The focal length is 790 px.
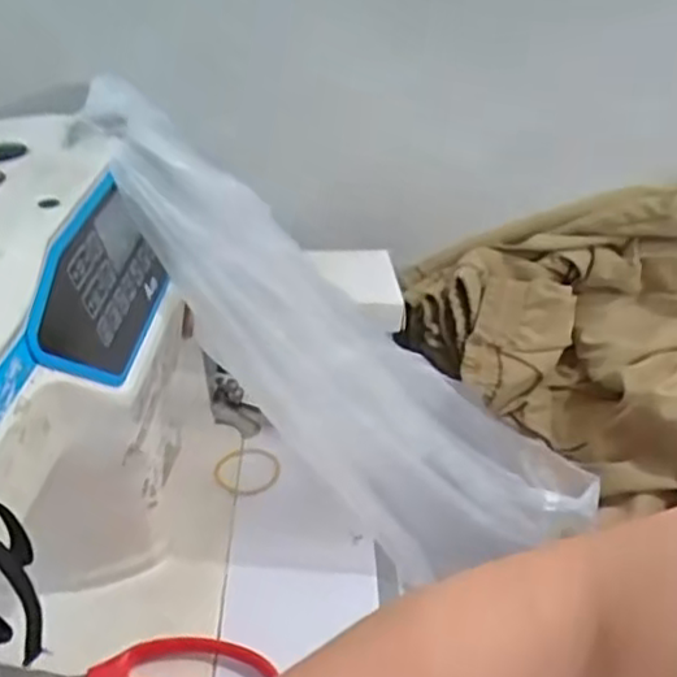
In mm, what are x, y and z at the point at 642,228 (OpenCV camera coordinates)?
(275, -100, 725)

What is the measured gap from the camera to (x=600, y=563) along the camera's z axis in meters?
0.285

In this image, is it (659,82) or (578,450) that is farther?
(578,450)

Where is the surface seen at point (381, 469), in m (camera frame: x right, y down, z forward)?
(0.024, 0.074, 0.445)

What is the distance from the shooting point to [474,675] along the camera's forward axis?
0.279 metres

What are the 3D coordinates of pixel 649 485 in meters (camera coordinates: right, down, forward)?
(0.246, 0.116, 0.632)

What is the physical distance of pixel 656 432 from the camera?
63.3 cm

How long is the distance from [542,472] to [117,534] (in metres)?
0.294

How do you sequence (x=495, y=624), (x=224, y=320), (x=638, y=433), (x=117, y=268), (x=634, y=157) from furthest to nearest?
(x=634, y=157), (x=638, y=433), (x=224, y=320), (x=117, y=268), (x=495, y=624)

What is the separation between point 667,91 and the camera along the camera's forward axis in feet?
2.004

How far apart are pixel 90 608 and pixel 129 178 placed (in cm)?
22.7

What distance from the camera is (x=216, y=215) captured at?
1.323 ft

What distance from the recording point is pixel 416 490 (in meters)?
0.456

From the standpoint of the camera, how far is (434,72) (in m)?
0.631

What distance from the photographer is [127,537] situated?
43.2 cm

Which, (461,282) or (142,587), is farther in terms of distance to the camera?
(461,282)

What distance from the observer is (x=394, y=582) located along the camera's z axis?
0.439 metres

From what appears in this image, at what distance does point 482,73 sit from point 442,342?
229mm

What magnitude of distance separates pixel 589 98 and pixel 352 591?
415 millimetres

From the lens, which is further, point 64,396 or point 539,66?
point 539,66

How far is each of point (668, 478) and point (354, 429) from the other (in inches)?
12.80

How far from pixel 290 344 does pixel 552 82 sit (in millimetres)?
330

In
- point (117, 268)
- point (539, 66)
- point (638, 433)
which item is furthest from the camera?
point (638, 433)
